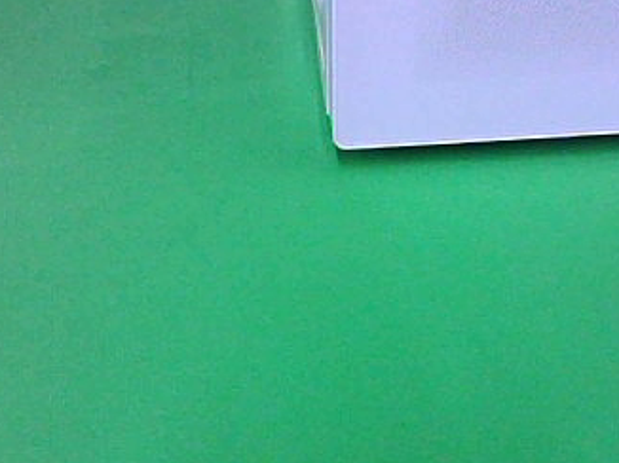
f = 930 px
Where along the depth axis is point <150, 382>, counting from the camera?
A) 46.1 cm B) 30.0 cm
A
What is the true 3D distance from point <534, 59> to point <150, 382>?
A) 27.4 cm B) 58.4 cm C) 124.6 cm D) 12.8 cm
A
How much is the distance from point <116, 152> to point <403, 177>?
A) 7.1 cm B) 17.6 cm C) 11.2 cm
B
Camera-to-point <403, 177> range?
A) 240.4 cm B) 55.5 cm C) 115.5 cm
B
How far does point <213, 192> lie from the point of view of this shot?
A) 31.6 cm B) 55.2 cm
B
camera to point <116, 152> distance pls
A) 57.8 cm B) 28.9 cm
A
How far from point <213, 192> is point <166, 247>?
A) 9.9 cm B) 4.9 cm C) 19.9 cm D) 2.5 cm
B
